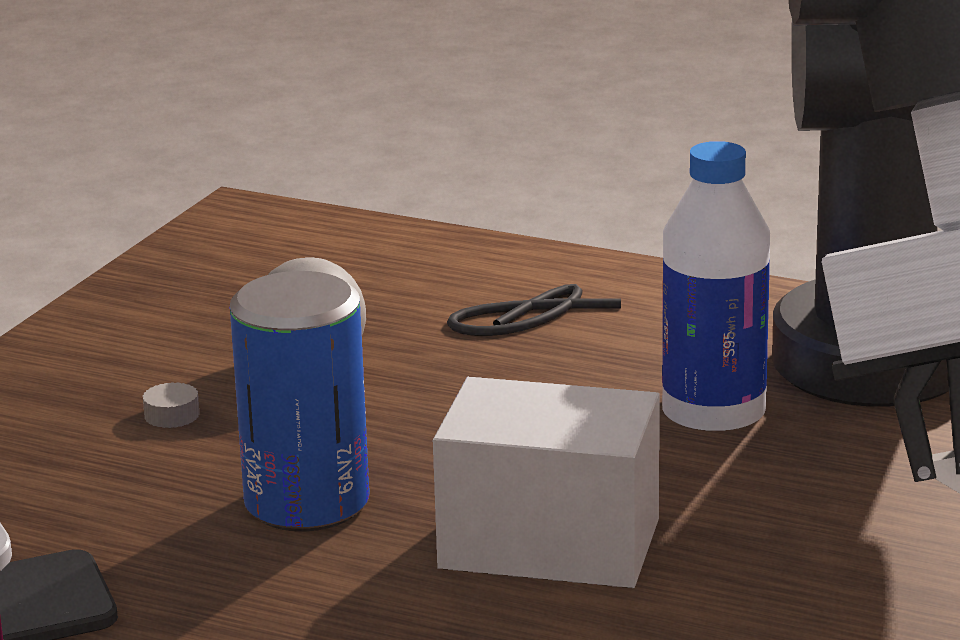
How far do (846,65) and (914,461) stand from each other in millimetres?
482

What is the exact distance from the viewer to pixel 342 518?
1311 mm

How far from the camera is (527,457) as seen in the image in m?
1.233

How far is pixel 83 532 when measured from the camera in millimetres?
1316

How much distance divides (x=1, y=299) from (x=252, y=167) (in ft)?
1.722

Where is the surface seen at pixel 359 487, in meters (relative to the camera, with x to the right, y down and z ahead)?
(-0.063, 0.087, 1.315)

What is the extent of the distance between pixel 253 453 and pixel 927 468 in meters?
0.481

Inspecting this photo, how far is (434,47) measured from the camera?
408.9cm

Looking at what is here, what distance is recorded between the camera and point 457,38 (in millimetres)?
4128

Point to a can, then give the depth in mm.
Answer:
(300, 399), 1274 mm

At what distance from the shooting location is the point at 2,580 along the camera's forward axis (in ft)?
4.125

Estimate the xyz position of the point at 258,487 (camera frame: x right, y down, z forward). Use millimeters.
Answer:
(-114, 86, 1305)

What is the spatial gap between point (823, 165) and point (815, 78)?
0.073 metres

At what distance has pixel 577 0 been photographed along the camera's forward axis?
429.4 cm

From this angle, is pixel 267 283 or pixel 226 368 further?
pixel 226 368

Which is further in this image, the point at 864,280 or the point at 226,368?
the point at 226,368

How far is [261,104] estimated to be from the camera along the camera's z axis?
386.6 cm

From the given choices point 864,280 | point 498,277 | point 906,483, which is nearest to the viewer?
point 864,280

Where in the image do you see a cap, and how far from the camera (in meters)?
(171, 405), 1.417 meters
